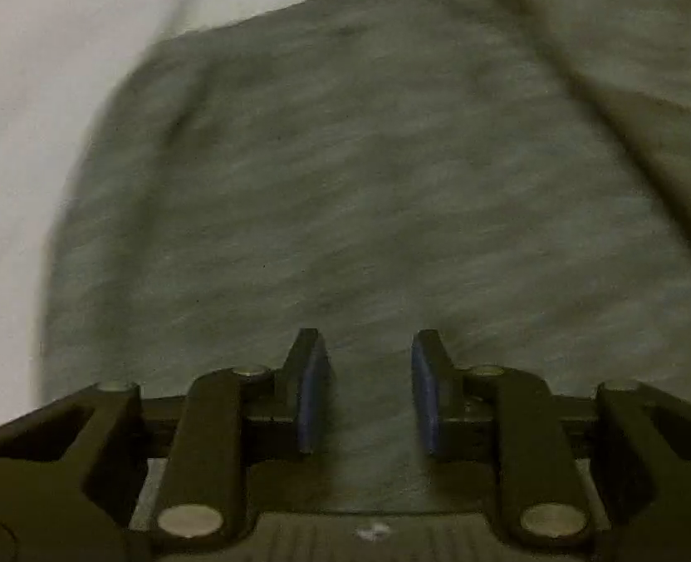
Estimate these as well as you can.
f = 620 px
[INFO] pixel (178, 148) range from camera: 22 cm
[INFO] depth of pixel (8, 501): 7 cm
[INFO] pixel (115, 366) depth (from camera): 18 cm
